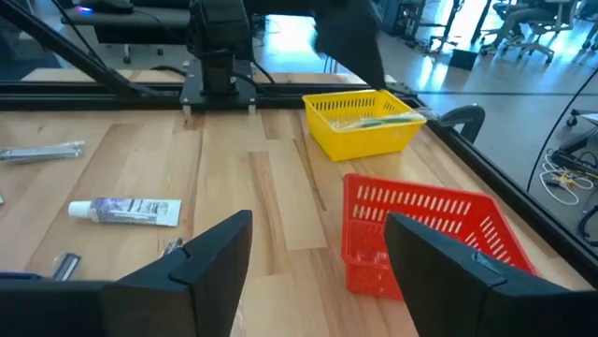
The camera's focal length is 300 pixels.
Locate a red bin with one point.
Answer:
column 431, row 197
